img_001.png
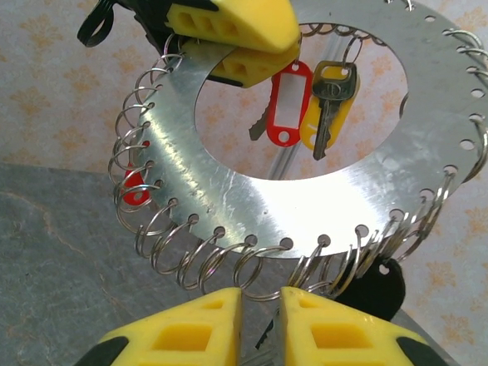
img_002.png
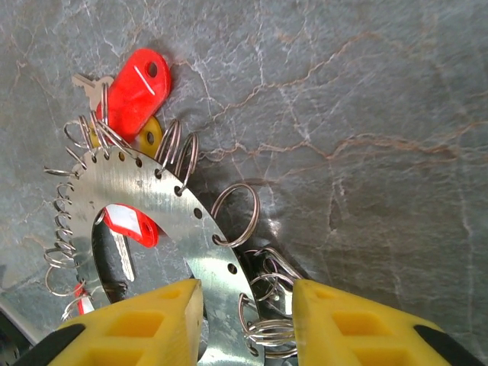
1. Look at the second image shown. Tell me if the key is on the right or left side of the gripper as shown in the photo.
Left
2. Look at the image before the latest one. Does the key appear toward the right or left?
Right
